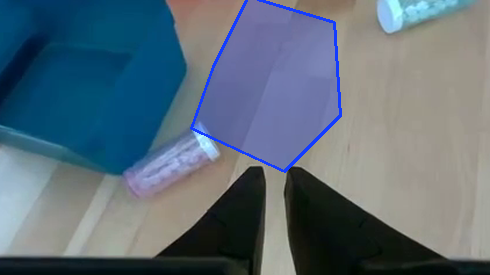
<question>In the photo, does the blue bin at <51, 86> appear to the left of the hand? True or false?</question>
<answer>True</answer>
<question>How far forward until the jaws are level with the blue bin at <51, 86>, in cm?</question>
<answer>Approx. 23.2 centimetres</answer>
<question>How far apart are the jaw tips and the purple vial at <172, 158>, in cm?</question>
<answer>Approx. 14.4 centimetres</answer>
